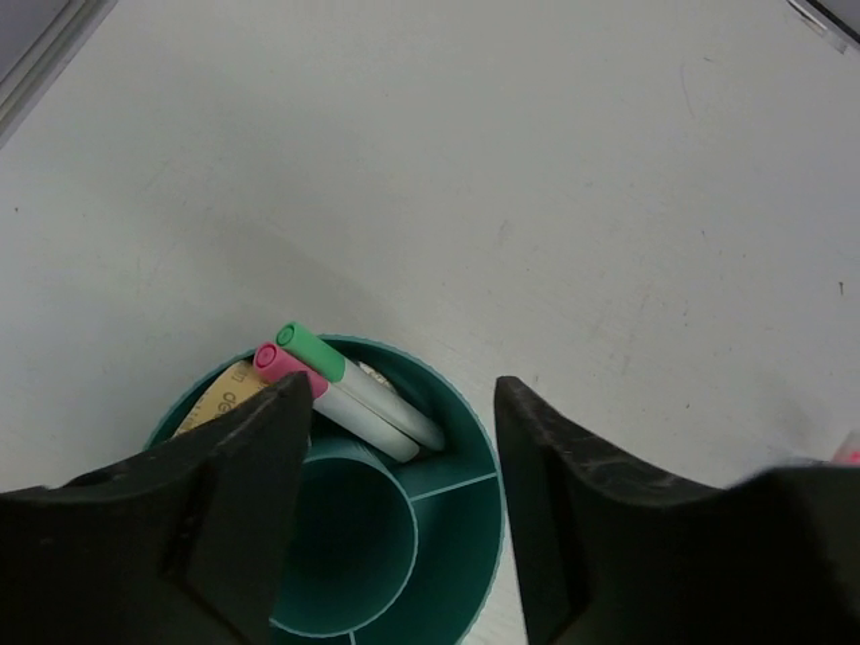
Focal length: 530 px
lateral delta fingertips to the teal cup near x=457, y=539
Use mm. Right: 24 mm.
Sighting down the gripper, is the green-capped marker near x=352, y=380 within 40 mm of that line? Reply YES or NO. NO.
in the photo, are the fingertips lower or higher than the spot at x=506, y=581 Higher.
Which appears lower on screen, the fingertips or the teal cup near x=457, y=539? The teal cup near x=457, y=539.
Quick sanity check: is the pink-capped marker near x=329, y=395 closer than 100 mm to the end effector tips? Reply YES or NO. YES.
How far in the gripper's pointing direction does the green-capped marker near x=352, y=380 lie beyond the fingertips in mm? 35 mm.
